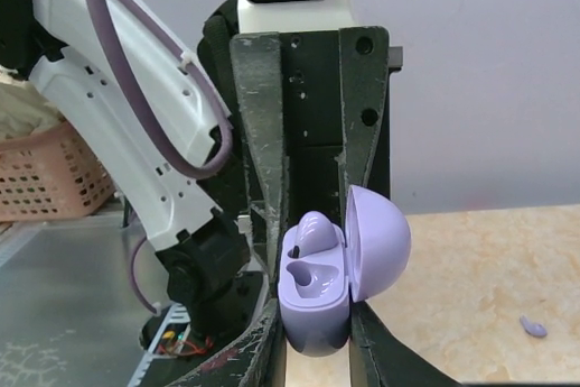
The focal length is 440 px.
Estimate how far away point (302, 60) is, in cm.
19.6
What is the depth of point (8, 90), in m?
0.652
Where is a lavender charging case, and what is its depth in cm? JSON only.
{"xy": [318, 284], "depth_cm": 13.0}
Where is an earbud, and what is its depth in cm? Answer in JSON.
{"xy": [316, 237], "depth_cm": 13.8}
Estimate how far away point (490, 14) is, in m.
0.591
